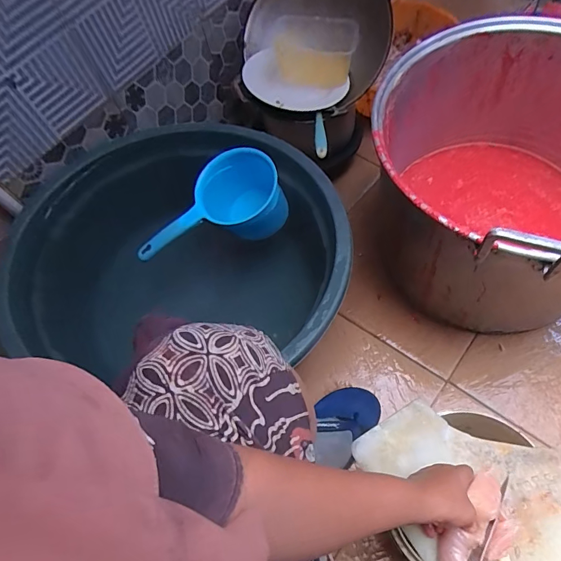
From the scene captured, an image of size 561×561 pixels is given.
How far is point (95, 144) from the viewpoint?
87.7 centimetres

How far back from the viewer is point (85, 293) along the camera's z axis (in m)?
0.896

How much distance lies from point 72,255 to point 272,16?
0.624 metres

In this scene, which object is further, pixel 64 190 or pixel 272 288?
pixel 272 288

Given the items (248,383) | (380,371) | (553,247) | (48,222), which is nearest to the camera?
(248,383)

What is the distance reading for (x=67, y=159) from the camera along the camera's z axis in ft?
2.773

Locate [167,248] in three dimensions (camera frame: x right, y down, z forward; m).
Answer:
(-0.221, -0.053, 0.890)

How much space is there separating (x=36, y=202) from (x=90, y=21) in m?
0.315

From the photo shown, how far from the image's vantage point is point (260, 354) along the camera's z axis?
1.145 ft

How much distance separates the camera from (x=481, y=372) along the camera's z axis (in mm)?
712

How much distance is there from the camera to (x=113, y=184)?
843 millimetres

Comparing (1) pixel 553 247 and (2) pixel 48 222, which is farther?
(2) pixel 48 222

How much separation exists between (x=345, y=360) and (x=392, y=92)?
48.9 centimetres

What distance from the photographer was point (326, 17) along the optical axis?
908 mm

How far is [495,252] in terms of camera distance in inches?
21.04

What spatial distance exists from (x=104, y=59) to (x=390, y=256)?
0.638 m

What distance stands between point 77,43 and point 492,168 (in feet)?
2.711

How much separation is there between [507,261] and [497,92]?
1.531ft

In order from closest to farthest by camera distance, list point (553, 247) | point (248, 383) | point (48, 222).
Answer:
point (248, 383) < point (553, 247) < point (48, 222)

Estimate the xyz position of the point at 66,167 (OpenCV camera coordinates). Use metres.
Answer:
(-0.378, -0.191, 0.840)

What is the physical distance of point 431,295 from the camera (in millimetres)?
718

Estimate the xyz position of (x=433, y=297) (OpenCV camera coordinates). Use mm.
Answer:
(292, 37, 718)
